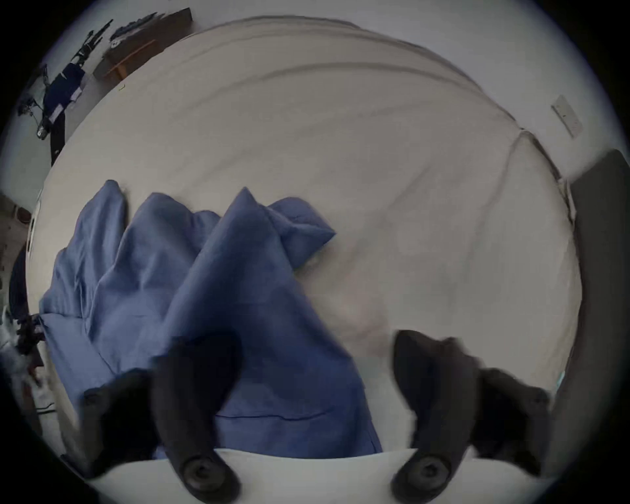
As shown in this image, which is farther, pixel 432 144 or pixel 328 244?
pixel 432 144

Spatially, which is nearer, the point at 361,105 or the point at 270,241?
the point at 270,241

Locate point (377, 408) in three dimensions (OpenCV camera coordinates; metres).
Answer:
(0.041, 0.101, 0.089)

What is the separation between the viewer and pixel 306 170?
0.12 meters

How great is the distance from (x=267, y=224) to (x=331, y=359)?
0.282ft

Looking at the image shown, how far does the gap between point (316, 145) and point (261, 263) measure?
9.8 cm

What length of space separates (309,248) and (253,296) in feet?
0.14

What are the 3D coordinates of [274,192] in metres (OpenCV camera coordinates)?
(-0.027, -0.040, 0.117)

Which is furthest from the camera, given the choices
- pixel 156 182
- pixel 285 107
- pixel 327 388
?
pixel 285 107

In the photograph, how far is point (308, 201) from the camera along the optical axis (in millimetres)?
117

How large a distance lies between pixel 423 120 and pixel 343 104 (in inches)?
3.74

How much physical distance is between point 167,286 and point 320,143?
5.93 inches

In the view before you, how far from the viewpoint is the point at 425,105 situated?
166 mm

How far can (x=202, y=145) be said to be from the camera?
124 millimetres

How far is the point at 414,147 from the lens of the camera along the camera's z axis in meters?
0.14

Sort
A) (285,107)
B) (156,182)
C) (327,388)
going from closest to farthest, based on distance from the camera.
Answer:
(327,388), (156,182), (285,107)

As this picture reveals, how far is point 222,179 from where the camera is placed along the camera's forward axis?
11.7 cm

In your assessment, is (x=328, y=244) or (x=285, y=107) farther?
(x=285, y=107)

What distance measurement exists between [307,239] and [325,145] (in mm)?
80

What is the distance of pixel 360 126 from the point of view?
0.14 m

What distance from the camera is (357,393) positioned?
0.09 m

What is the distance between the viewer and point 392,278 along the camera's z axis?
0.358 feet

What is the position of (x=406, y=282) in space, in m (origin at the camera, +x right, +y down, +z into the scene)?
(0.058, 0.019, 0.109)
